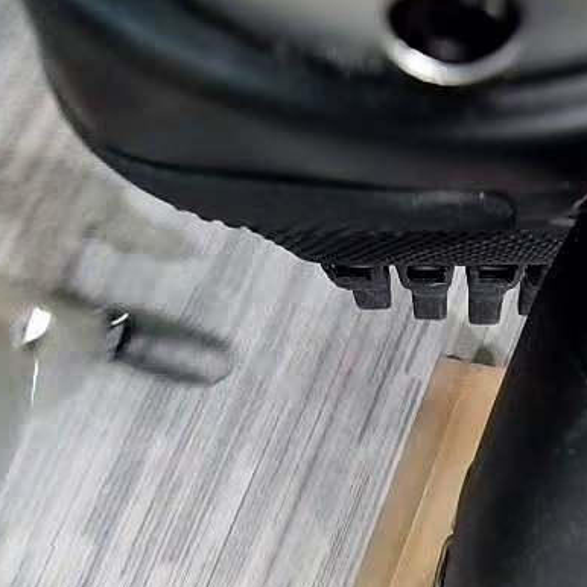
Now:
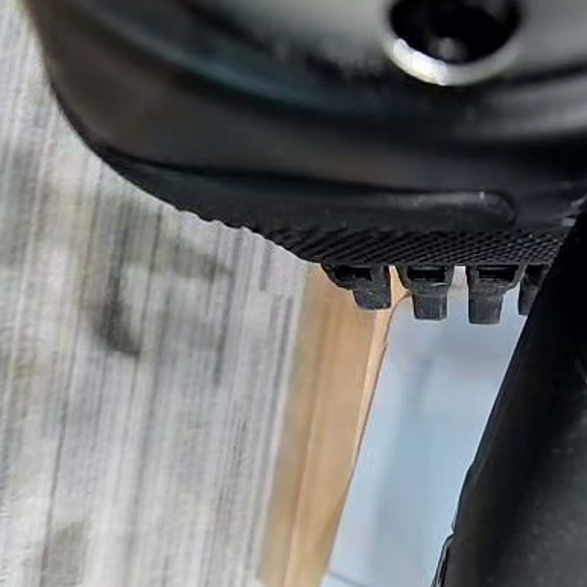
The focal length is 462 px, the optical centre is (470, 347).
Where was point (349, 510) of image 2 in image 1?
hidden
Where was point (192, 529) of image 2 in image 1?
[313, 558]
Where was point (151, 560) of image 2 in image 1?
[281, 577]
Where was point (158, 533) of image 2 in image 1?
[292, 555]
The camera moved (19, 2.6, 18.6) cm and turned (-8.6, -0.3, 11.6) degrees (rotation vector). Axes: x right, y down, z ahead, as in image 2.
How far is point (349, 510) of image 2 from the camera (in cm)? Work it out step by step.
Match in image 1: hidden, so can't triangulate
Estimated depth ≈ 56.3 cm
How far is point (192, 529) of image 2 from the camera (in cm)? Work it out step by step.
Match in image 1: (313, 558)
Lens distortion: small
Corrected for the turn = (313, 558) rotated by (8.6, 0.3, -11.6) degrees = (361, 504)
Shift in x = 361 - 192 = 169 px
Pixels from centre = 361 - 470 = -109 px
Depth = (focal length · move right - pixels from centre · move ahead) / shift = (462 · 19 - (-109) · 18.6) / 169 = (8778 - (-2027.4)) / 169 = 10805.4 / 169 = 63.9 cm
